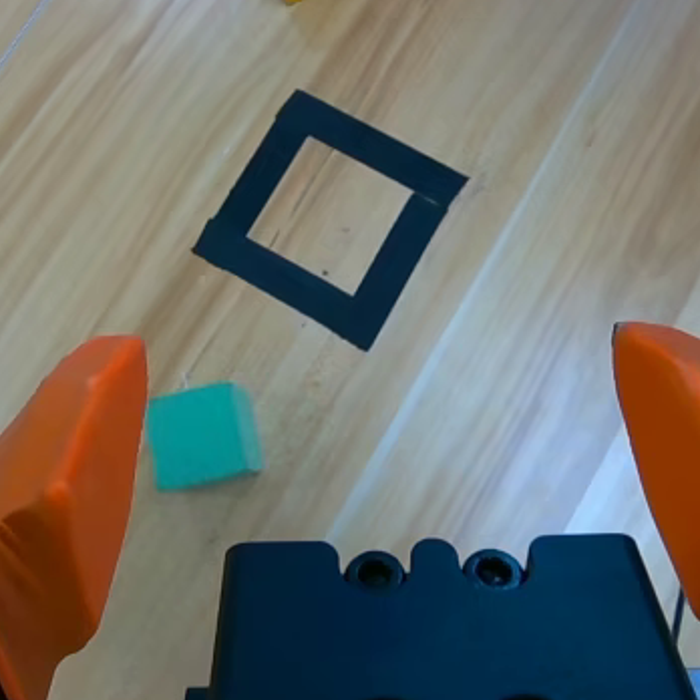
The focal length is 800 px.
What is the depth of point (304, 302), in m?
0.390
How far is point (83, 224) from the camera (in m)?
0.409
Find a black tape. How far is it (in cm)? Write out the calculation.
Location: (355, 316)
Opposite edges: (280, 300), (377, 130)
Size in pixels = sqrt((377 - 280)^2 + (300 - 130)^2) = 196 px
True size ≈ 10.0 cm
Distance from the camera = focal length * true size / size in pixels = 800 * 10.0 / 196 = 40.8 cm
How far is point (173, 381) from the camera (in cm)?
38.7
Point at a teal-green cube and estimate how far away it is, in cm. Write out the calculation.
Location: (202, 433)
Opposite edges: (191, 388), (211, 481)
Size in pixels = sqrt((211 - 191)^2 + (481 - 388)^2) = 95 px
True size ≈ 4.0 cm
Distance from the camera = focal length * true size / size in pixels = 800 * 4.0 / 95 = 33.7 cm
